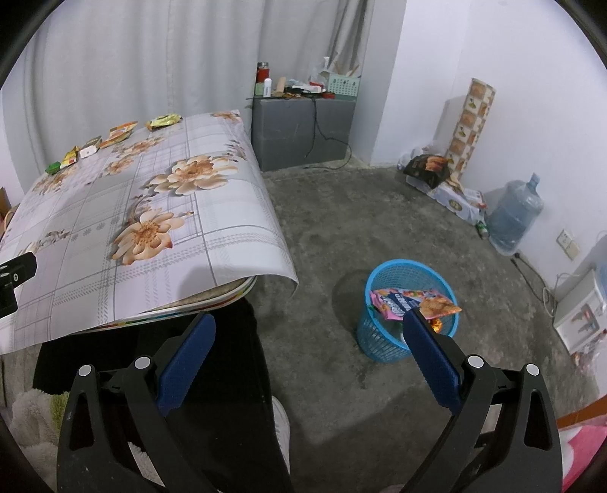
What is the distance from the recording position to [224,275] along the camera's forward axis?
181 mm

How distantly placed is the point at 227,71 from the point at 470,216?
1.51 metres

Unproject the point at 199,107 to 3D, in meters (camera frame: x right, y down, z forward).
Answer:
(-0.549, -0.709, 0.909)

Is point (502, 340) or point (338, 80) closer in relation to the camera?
point (502, 340)

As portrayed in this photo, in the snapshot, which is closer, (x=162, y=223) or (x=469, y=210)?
(x=162, y=223)

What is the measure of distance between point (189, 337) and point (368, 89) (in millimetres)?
1476

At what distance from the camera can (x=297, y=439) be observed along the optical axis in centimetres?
45.5

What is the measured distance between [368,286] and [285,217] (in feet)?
1.85

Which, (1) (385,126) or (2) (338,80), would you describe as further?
(1) (385,126)

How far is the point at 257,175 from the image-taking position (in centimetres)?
34.0

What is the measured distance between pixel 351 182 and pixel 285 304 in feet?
2.67

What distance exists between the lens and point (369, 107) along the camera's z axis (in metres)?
1.18

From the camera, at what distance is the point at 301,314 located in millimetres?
702

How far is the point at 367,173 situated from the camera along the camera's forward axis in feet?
4.41

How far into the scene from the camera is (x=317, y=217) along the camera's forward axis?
1.01m

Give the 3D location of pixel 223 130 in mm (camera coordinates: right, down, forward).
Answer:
(-182, -251, 420)

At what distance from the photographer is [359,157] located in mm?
1423

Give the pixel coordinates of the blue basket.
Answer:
(383, 341)
